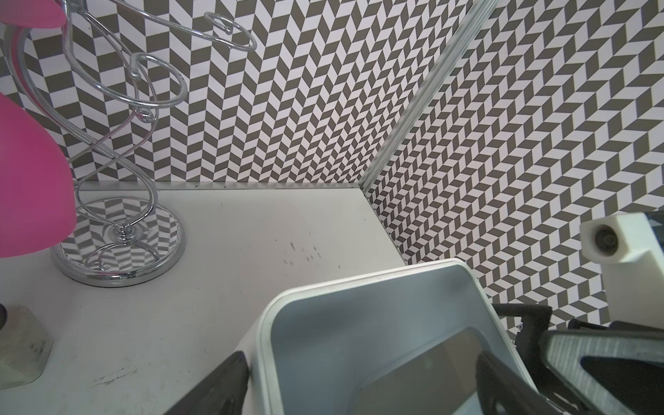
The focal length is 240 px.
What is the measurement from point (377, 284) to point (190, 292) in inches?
15.04

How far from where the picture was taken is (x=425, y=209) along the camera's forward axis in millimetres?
678

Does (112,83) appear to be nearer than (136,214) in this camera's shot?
Yes

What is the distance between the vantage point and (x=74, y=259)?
13.60 inches

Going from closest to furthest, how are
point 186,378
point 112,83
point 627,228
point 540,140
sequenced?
point 627,228 < point 186,378 < point 112,83 < point 540,140

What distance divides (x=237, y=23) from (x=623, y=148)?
2.144 feet

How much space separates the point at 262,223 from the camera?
0.55 m

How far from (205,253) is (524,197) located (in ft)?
2.15

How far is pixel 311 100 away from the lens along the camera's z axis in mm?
525

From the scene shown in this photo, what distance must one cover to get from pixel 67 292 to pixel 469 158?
2.509 ft

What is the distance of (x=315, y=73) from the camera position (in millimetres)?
482

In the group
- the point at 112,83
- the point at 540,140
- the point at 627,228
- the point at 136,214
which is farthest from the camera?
the point at 540,140

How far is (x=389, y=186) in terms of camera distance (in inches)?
30.17

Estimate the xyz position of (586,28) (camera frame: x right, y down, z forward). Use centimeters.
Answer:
(44.9, -29.7, 40.8)

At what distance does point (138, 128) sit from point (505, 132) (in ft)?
2.33

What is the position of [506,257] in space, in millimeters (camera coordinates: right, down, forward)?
(406, 110, 527)

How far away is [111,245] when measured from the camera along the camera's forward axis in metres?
0.37

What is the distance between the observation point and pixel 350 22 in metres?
0.44

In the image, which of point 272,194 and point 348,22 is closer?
point 348,22

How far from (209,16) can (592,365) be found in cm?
51.3

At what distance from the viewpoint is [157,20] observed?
1.093ft

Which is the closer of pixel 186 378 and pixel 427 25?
pixel 186 378

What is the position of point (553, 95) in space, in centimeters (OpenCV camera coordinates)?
(43.1, -20.4, 44.8)
